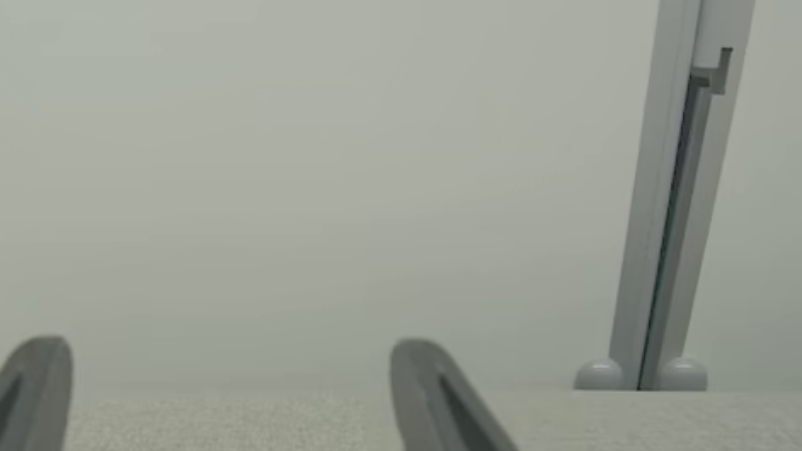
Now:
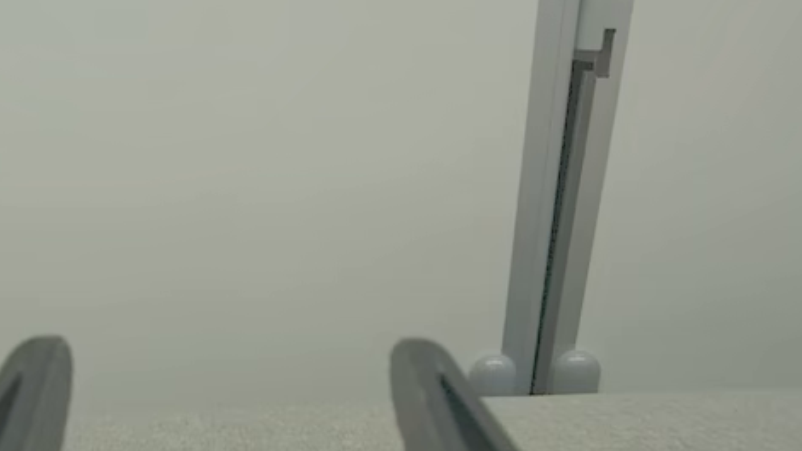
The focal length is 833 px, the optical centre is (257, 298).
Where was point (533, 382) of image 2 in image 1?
[640, 384]
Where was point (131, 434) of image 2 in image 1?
[277, 405]
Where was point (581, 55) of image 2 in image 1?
[697, 72]
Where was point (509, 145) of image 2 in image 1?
[623, 158]
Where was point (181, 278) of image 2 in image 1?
[302, 275]
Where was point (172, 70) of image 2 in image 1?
[305, 83]
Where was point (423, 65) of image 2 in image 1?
[541, 81]
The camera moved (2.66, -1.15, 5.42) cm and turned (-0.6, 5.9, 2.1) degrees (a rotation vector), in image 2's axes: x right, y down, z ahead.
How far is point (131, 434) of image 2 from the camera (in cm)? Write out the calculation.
Same point in image 1: (277, 405)
Lens distortion: small
Without the rotation = (277, 405) rotated by (0.6, -5.9, -2.1) degrees = (195, 397)
Shift in x = 195 - 131 = 64 px
Pixels from centre = 195 - 257 = -62 px
Depth = (focal length · move right - pixels from centre · move ahead) / shift = (833 · 2.66 - (-62) · 5.42) / 64 = (2215.78 - (-336.04)) / 64 = 2551.82 / 64 = 39.9 cm
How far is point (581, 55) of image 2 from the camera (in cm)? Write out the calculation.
Same point in image 1: (697, 72)
Lens distortion: small
Without the rotation = (697, 72) rotated by (0.6, -5.9, -2.1) degrees = (586, 60)
Shift in x = 586 - 581 = 5 px, too small to triangulate
Estimated depth ≈ 63.2 cm
